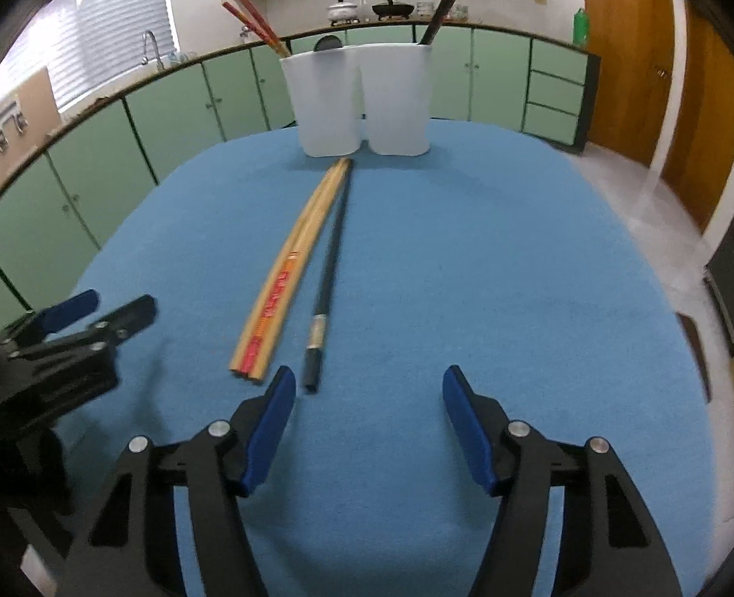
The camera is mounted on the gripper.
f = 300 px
1. Is point (248, 158) or the loose black chopstick the nearer one? Answer in a sentence.
Comparing point (248, 158) with the loose black chopstick, the nearer to the camera is the loose black chopstick.
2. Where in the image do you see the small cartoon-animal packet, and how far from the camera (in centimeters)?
I can't see the small cartoon-animal packet here.
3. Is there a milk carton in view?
no
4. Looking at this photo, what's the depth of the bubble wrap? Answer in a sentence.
I don't see the bubble wrap anywhere in the frame.
